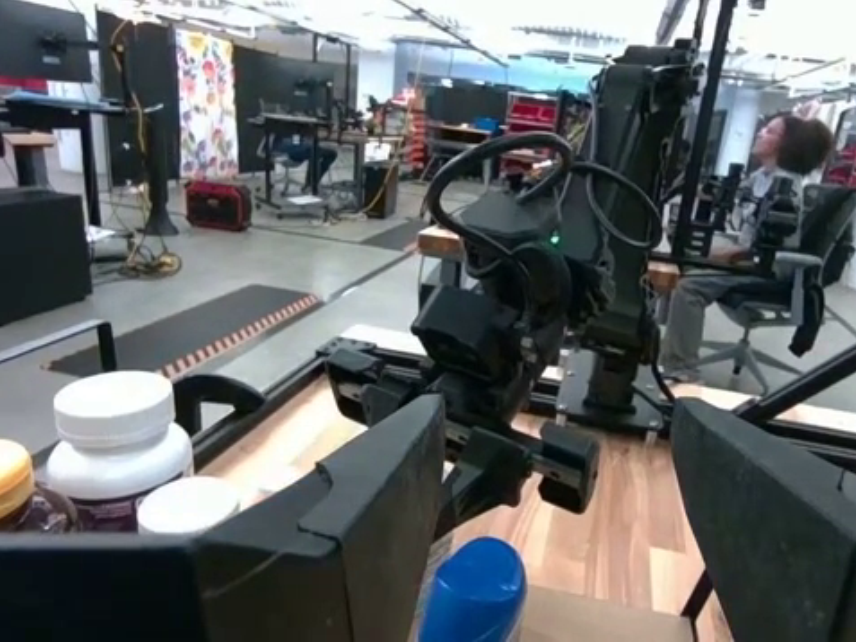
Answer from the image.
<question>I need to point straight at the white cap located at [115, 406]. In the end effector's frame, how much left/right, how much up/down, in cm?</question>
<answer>left by 20.8 and down by 7.9</answer>
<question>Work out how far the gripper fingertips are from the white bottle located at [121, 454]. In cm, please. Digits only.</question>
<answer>27.3</answer>
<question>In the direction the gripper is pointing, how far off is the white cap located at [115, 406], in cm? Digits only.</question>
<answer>15.4</answer>
